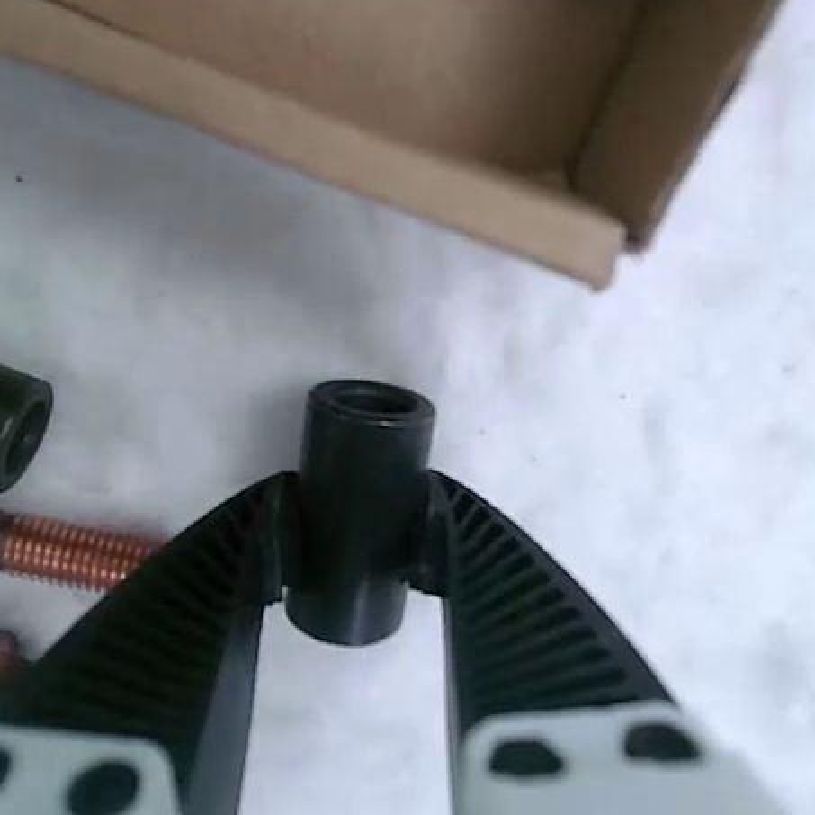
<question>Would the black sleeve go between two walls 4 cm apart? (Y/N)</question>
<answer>Y</answer>
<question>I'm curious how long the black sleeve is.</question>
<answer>4 cm</answer>
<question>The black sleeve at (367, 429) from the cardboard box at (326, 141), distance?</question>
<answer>5 cm</answer>
